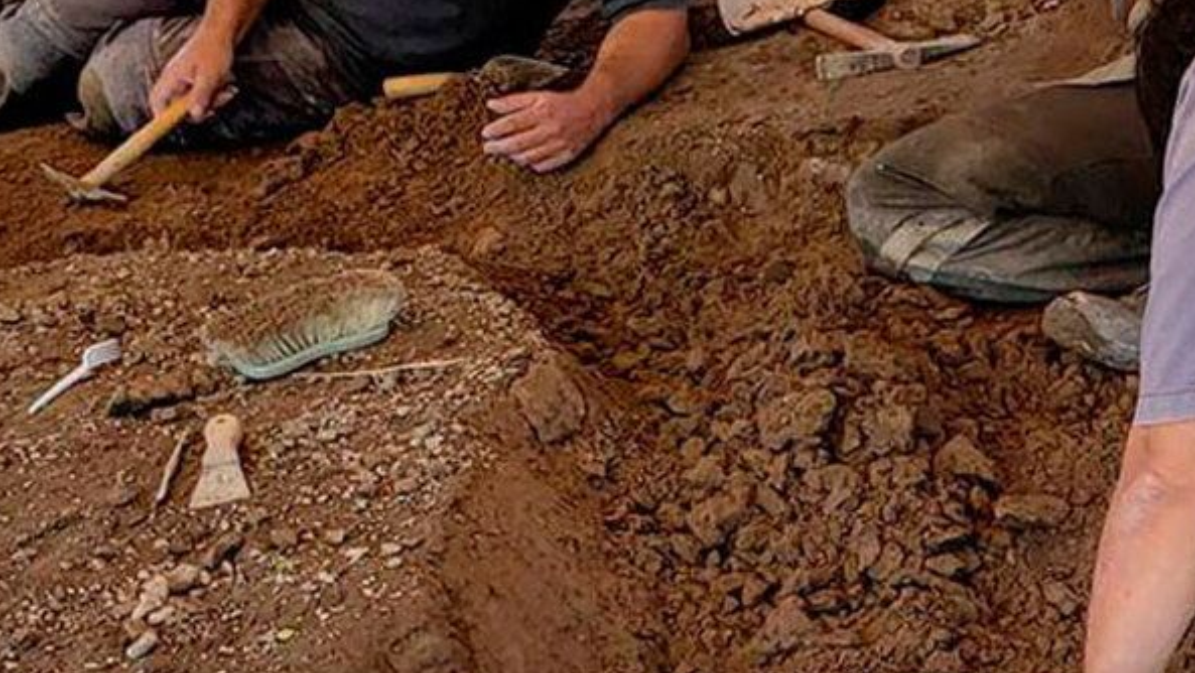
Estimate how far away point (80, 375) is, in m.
2.684
